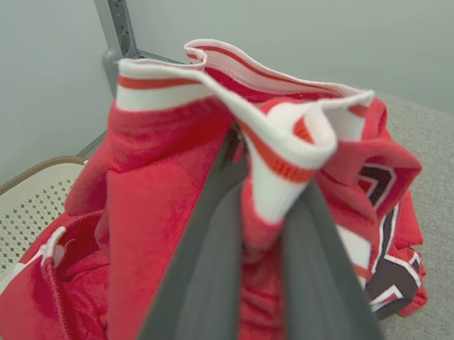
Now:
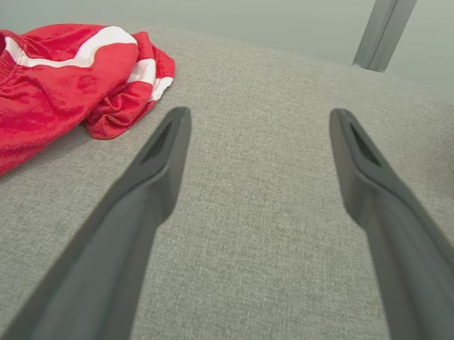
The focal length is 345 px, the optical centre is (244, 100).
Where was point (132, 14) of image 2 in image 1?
[289, 32]
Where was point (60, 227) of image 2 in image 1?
out of view
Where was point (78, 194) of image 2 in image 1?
out of view
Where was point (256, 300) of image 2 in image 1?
out of view
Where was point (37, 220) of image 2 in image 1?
out of view
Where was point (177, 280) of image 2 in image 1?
out of view
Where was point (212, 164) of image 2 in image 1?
out of view
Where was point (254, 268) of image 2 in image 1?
out of view
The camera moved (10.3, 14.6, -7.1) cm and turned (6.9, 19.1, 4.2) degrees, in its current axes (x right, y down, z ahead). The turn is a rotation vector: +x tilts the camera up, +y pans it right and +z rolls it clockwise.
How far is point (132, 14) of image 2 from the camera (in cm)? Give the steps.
Match in image 1: (289, 32)
Lens distortion: small
With the camera's turn undone = (289, 32) rotated by (-6.9, -19.1, -4.2) degrees = (169, 75)
Shift in y = 75 - 14 = 61 px
Pixels from centre = 75 - 100 = -25 px
Depth = (focal length * move down - pixels from centre * move ahead) / shift = (345 * 14.6 - (-25) * (-7.1)) / 61 = (5037 - 177.5) / 61 = 4859.5 / 61 = 79.7 cm
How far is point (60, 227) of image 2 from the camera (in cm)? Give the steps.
Match in image 1: out of view, so can't triangulate
Depth ≈ 20.1 cm
